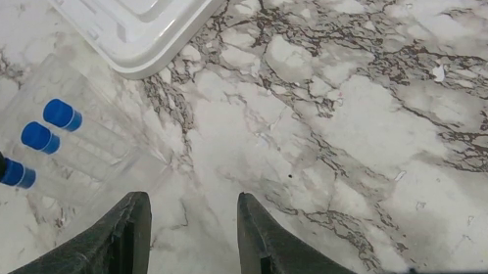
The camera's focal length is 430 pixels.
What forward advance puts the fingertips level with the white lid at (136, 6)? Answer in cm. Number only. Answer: 20.9
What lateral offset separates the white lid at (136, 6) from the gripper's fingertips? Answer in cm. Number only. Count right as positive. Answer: -4.8
